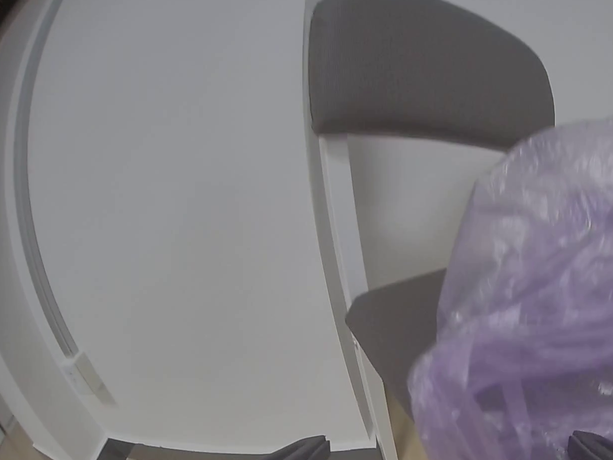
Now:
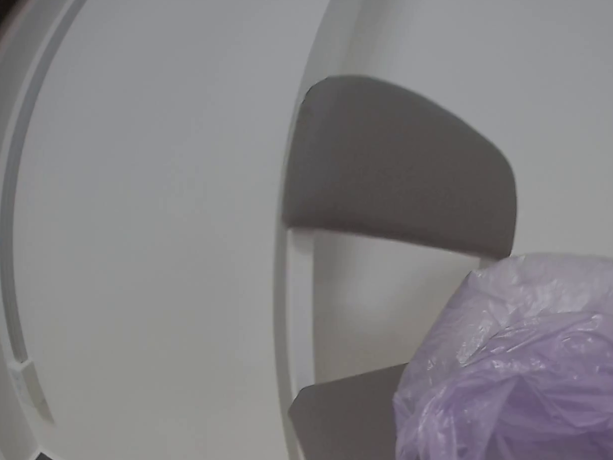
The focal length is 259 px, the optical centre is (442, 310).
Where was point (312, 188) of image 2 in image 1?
[337, 93]
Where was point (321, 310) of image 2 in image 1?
[361, 236]
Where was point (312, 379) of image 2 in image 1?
[365, 287]
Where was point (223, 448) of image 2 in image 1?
[285, 379]
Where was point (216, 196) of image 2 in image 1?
[240, 128]
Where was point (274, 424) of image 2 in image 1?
[332, 345]
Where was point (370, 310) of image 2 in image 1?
[411, 230]
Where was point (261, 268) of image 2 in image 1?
[298, 186]
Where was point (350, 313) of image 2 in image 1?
[391, 235]
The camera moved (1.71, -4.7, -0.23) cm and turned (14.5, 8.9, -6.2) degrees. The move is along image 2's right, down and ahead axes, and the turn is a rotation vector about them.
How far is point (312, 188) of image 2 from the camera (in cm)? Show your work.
Match in image 1: (337, 93)
Lens distortion: too large to triangulate
Estimated depth ≈ 23.3 cm
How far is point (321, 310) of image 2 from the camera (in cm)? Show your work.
Match in image 1: (361, 236)
Lens distortion: too large to triangulate
Estimated depth ≈ 54.3 cm
